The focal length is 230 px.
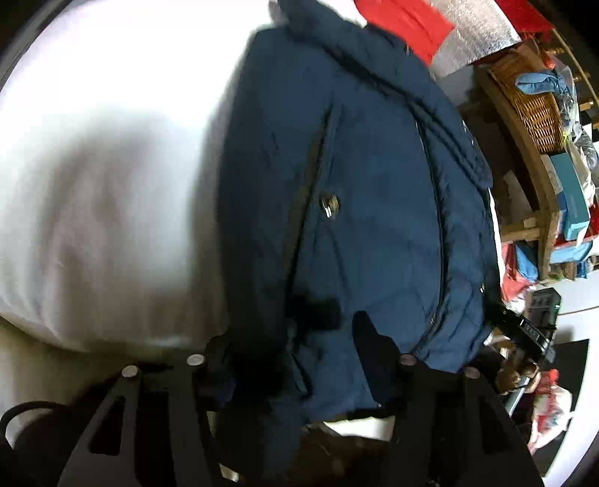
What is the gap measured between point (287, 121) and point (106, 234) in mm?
135

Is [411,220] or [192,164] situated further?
[411,220]

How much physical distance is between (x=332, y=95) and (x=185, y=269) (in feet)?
0.62

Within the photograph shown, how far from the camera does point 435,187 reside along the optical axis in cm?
23.5

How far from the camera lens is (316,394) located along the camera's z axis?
117 mm

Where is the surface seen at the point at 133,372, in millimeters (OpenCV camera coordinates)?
(-62, 43, 60)

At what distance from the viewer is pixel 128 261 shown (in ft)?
0.31

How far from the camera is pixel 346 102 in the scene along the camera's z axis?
7.00 inches

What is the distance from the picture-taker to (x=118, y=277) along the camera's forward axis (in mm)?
91

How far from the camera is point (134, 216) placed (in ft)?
0.32

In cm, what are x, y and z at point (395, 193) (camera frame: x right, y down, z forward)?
(8.4, -5.5, 18.3)

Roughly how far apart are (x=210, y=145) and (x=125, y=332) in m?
0.12

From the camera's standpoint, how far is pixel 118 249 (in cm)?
9.2

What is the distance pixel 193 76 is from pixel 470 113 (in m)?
1.39

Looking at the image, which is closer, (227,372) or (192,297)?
(227,372)

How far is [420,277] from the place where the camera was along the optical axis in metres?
0.19

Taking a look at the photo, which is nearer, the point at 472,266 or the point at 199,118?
the point at 199,118
